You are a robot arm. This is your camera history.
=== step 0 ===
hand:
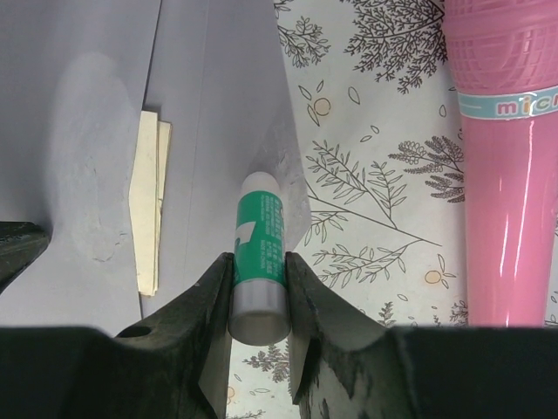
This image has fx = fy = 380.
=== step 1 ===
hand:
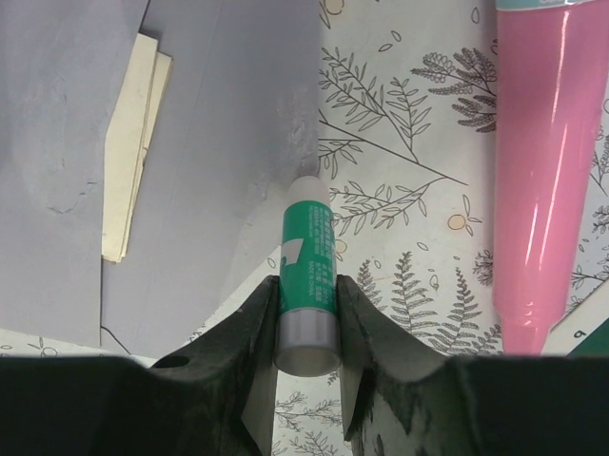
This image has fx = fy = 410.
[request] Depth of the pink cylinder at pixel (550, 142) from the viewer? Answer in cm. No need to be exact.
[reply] 14 centimeters.
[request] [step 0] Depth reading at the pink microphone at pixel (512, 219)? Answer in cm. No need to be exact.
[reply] 15 centimeters.
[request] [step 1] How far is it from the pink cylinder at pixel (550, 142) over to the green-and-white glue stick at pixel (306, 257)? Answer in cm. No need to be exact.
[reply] 9 centimeters.
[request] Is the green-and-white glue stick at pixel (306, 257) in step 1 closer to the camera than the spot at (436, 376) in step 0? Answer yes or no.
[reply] No.
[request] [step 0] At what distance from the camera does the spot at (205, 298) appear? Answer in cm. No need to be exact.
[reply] 9 centimeters.
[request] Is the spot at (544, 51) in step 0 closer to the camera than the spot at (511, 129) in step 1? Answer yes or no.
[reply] Yes.
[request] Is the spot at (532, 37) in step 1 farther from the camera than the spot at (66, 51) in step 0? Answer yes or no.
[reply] No.
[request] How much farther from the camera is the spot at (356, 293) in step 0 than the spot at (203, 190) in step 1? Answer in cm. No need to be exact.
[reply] 3 centimeters.
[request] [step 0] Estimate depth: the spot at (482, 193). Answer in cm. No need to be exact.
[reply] 16 centimeters.
